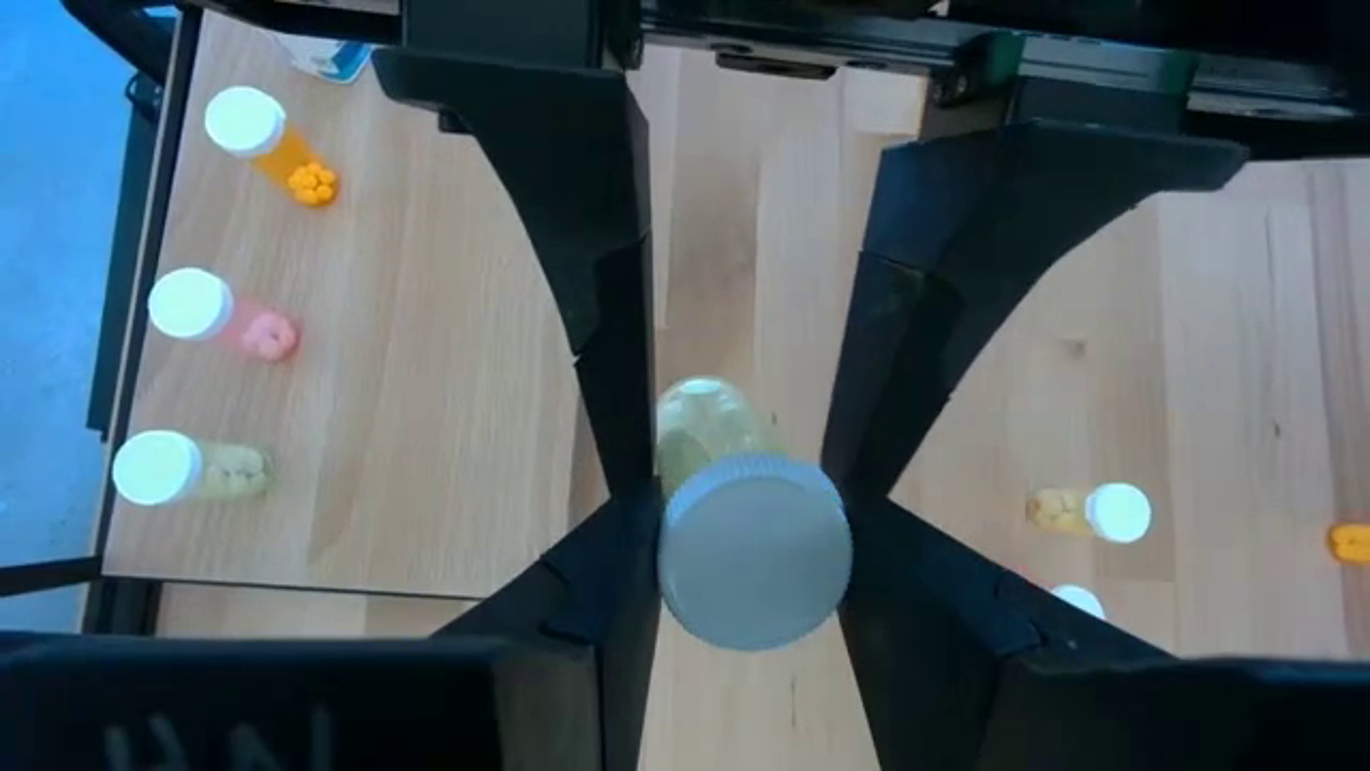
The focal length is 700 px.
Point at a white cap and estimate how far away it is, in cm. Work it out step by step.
Pixel: (754, 560)
Edge pixels: (754, 455), (754, 649)
Apparent size = 649 − 455 = 194 px
Actual size ≈ 3.0 cm
Depth = focal length × actual size ÷ apparent size = 700 × 3.0 ÷ 194 = 10.8 cm
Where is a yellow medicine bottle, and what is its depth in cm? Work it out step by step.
Pixel: (249, 129)
Edge pixels: (212, 99), (337, 185)
Apparent size = √((337 − 212)² + (185 − 99)²) = 152 px
Actual size ≈ 6.3 cm
Depth = focal length × actual size ÷ apparent size = 700 × 6.3 ÷ 152 = 29.0 cm
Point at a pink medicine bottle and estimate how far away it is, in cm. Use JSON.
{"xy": [198, 311], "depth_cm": 25.3}
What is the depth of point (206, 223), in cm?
31.9
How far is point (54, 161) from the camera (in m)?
1.137
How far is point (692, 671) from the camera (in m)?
0.349
